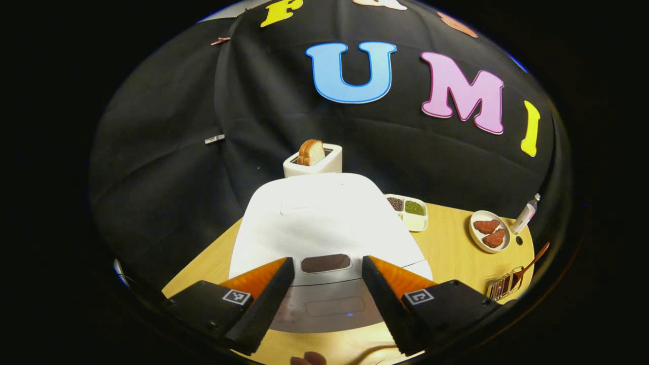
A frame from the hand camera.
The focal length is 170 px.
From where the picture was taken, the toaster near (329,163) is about 456 millimetres away.
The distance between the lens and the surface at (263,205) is 244 millimetres.
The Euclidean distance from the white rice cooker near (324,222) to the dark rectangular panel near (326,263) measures 65 millimetres.
